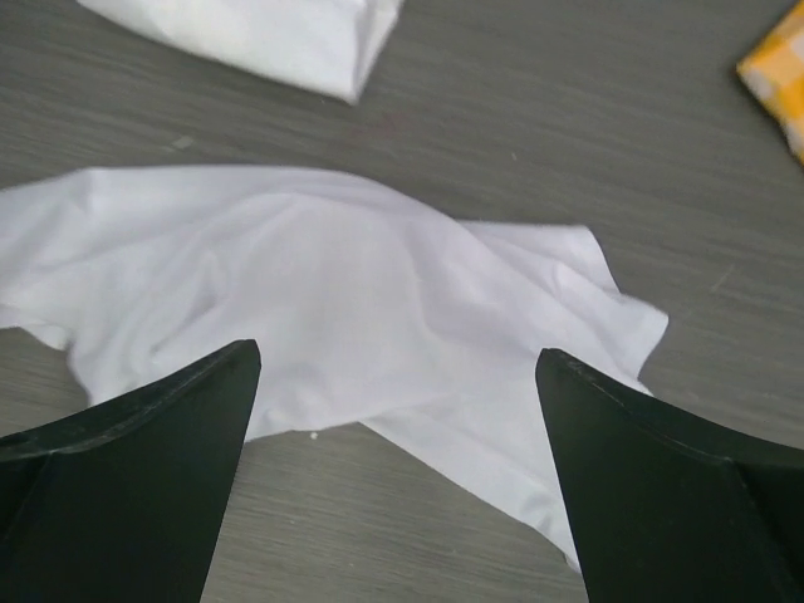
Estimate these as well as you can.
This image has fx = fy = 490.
Question: Would panning the wrist camera slightly right bring the cloth near x=771, y=72 nearer the image centre?
Answer: yes

Question: The cloth near x=771, y=72 would fall on which page of a book spread, right or left, if the image is printed mirrored?
Answer: left

